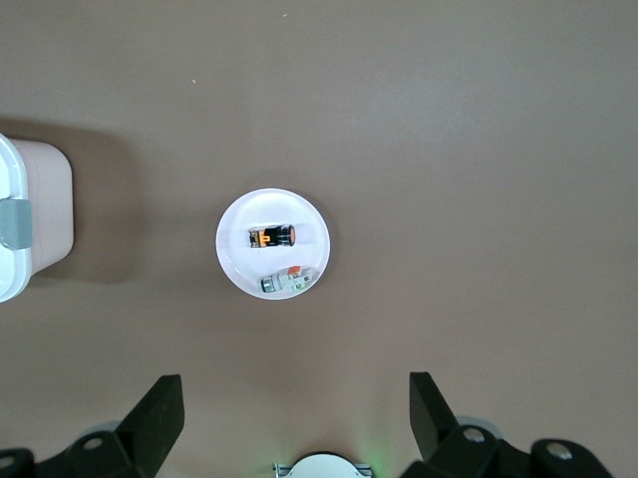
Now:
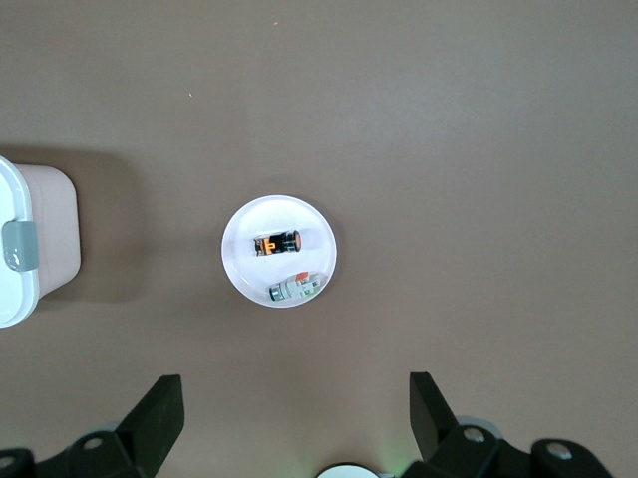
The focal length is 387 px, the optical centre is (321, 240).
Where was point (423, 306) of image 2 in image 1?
[410, 306]
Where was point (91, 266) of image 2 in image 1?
[83, 245]
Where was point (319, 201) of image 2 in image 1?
[316, 197]
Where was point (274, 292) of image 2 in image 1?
[266, 283]
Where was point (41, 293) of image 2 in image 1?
[33, 271]
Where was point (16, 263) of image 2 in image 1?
[9, 241]
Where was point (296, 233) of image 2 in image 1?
[291, 227]
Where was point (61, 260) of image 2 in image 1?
[54, 239]
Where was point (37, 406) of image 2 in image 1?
[23, 380]
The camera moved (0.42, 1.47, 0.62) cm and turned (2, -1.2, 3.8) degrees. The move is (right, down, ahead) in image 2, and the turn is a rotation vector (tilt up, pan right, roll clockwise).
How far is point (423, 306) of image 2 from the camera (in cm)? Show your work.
In image 1: (410, 306)
Lens distortion: small
Without the rotation = (410, 306) rotated by (-2, 1.2, -3.8) degrees = (424, 314)
Parallax in y = 314 - 306 = 8 px, too small to triangulate
Depth by eye ~ 64.0 cm
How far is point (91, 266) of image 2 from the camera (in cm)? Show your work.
In image 1: (83, 245)
Lens distortion: small
Without the rotation = (83, 245) rotated by (-2, 1.2, -3.8) degrees = (95, 274)
Parallax in y = 274 - 266 = 8 px, too small to triangulate
Depth by eye ~ 65.6 cm
